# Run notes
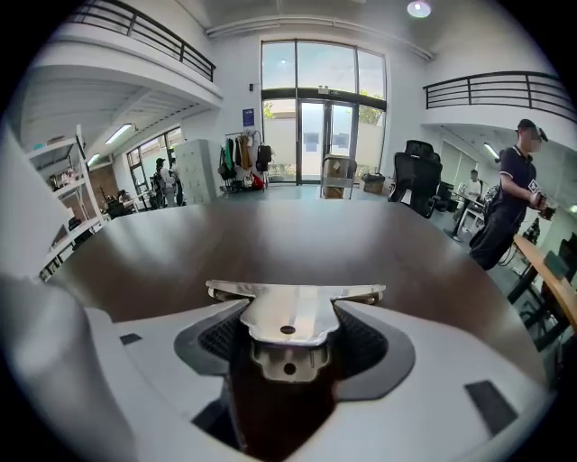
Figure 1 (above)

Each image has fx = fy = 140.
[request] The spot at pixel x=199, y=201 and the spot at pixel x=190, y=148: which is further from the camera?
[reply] spot at pixel x=199, y=201
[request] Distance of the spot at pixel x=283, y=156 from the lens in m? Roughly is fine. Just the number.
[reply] 3.6
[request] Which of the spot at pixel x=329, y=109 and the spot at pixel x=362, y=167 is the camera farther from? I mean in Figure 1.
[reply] spot at pixel x=362, y=167
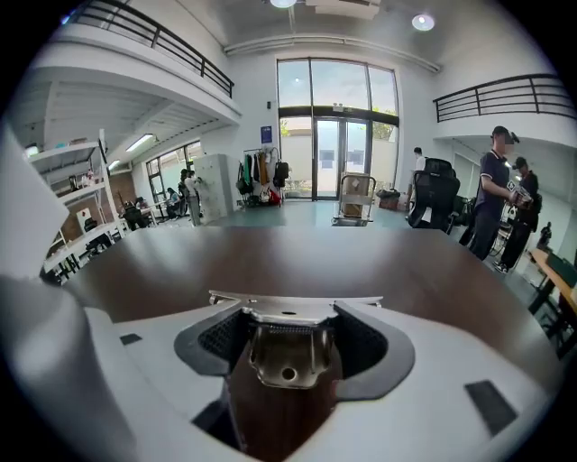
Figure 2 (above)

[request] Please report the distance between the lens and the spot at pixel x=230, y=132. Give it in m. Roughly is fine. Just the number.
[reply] 3.1
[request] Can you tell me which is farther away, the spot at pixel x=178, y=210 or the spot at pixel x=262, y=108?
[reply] spot at pixel x=178, y=210
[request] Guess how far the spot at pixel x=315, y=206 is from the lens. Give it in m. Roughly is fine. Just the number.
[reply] 3.6
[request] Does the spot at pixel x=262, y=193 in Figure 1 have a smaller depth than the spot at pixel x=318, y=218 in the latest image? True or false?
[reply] False.
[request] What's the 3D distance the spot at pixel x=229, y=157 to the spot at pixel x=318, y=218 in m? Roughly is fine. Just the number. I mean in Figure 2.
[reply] 3.0
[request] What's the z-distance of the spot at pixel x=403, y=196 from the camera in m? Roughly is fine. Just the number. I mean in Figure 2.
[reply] 3.3
